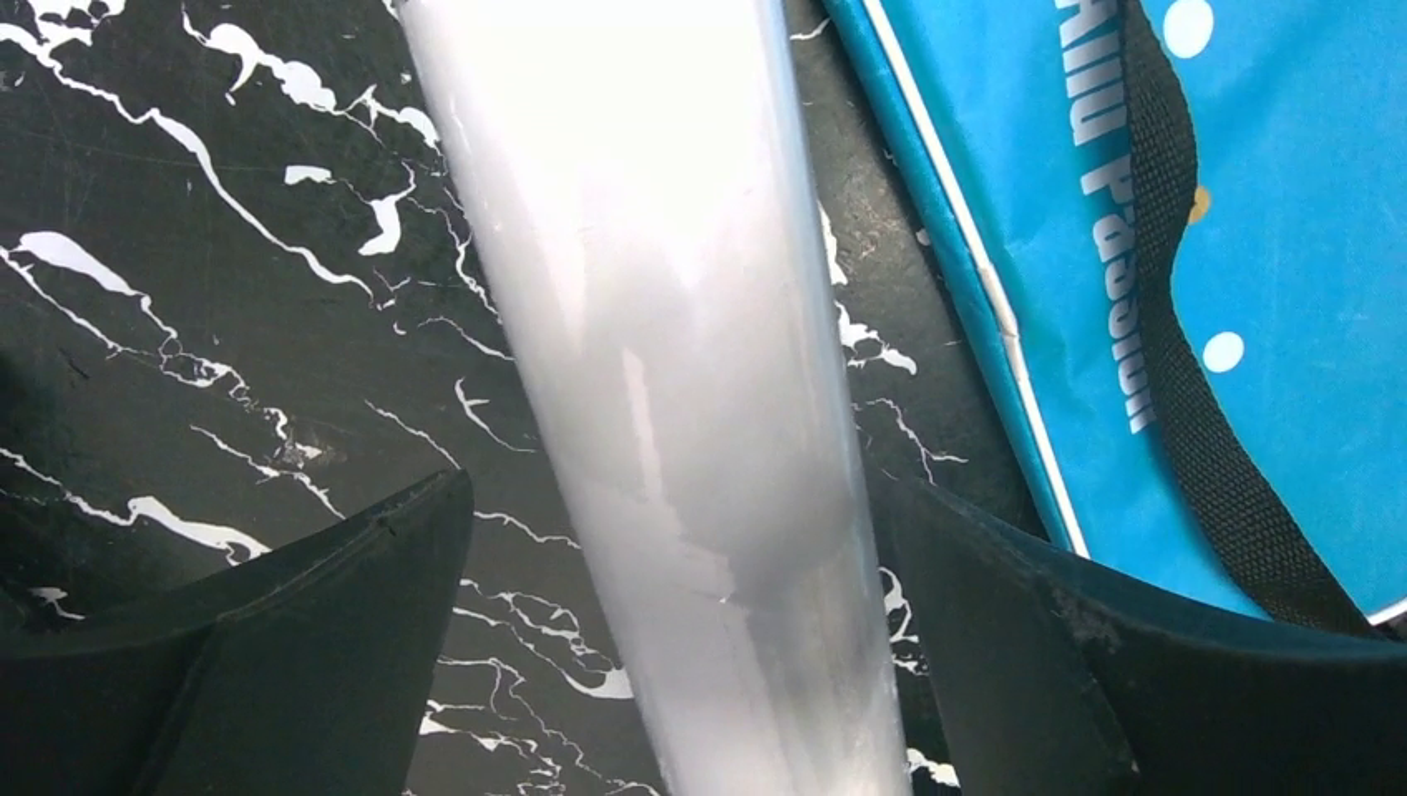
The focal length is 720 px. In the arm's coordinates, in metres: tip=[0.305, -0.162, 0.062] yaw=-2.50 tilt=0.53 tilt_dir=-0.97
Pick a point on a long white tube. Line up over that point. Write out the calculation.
Long white tube: at (618, 108)
Going straight down, the gripper lands at: (679, 490)
Error right in the picture ≈ -0.008 m
Error up in the picture ≈ 0.072 m
Picture right, in the arm's axes = (cos(yaw), sin(yaw)) = (cos(-2.50), sin(-2.50)) = (-0.801, -0.598)
Picture up, in the arm's axes = (-sin(yaw), cos(yaw)) = (0.598, -0.801)
Move = error right · picture right + error up · picture up = -0.008 · (-0.801, -0.598) + 0.072 · (0.598, -0.801) = (0.049, -0.053) m
New position = tip + move = (0.305, -0.162) + (0.049, -0.053) = (0.354, -0.215) m
Distance to move = √(0.049² + (-0.053)²) = 0.072 m
Already lined up (within 0.02 m)? 0.072 ≥ 0.02, so no
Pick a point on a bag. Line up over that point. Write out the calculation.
Bag: at (1198, 380)
Going straight down, the gripper lands at: (679, 490)
Error right in the picture ≈ 0.128 m
Error up in the picture ≈ 0.014 m
Picture right, in the arm's axes = (cos(yaw), sin(yaw)) = (cos(-2.50), sin(-2.50)) = (-0.801, -0.598)
Picture up, in the arm's axes = (-sin(yaw), cos(yaw)) = (0.598, -0.801)
Move = error right · picture right + error up · picture up = 0.128 · (-0.801, -0.598) + 0.014 · (0.598, -0.801) = (-0.094, -0.088) m
New position = tip + move = (0.305, -0.162) + (-0.094, -0.088) = (0.211, -0.250) m
Distance to move = √((-0.094)² + (-0.088)²) = 0.129 m
Already lined up (within 0.02 m)? 0.129 ≥ 0.02, so no
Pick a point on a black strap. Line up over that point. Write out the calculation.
Black strap: at (1276, 571)
Going straight down, the gripper lands at: (679, 490)
Error right in the picture ≈ 0.158 m
Error up in the picture ≈ -0.037 m
Picture right, in the arm's axes = (cos(yaw), sin(yaw)) = (cos(-2.50), sin(-2.50)) = (-0.801, -0.598)
Picture up, in the arm's axes = (-sin(yaw), cos(yaw)) = (0.598, -0.801)
Move = error right · picture right + error up · picture up = 0.158 · (-0.801, -0.598) + (-0.037) · (0.598, -0.801) = (-0.149, -0.065) m
New position = tip + move = (0.305, -0.162) + (-0.149, -0.065) = (0.156, -0.227) m
Distance to move = √((-0.149)² + (-0.065)²) = 0.163 m
Already lined up (within 0.02 m)? 0.163 ≥ 0.02, so no
